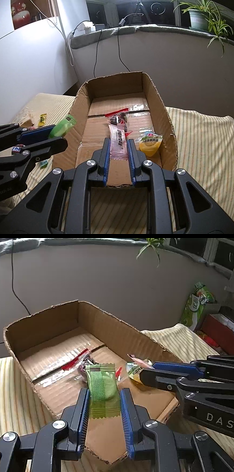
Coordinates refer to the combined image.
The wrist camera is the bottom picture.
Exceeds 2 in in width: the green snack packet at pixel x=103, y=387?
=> No
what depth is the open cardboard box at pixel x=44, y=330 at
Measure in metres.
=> Roughly 0.296 m from the viewpoint.
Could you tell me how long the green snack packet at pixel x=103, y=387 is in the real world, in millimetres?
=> 43 mm end to end.
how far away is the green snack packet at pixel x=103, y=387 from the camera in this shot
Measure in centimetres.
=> Depth: 12.0 cm.
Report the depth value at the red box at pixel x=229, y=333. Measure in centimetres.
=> That's 63.1 cm.
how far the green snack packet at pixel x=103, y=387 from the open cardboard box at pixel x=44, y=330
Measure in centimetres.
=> Somewhere around 22.0 cm.
